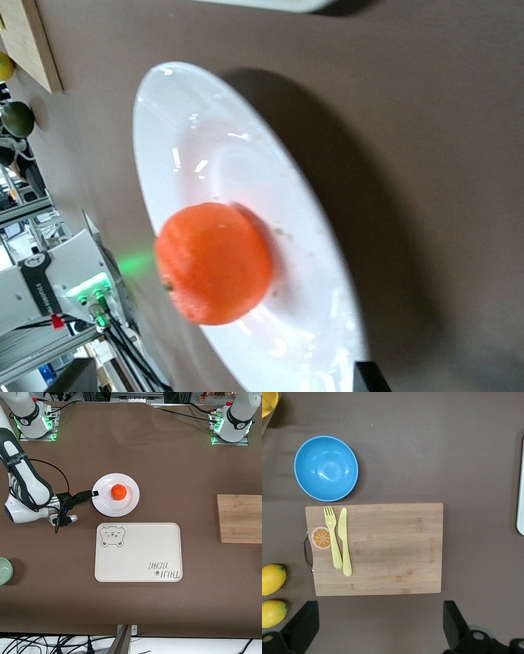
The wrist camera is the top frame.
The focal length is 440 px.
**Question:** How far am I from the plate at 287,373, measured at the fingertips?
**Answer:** 10.8 centimeters

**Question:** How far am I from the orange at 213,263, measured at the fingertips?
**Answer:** 8.3 centimeters

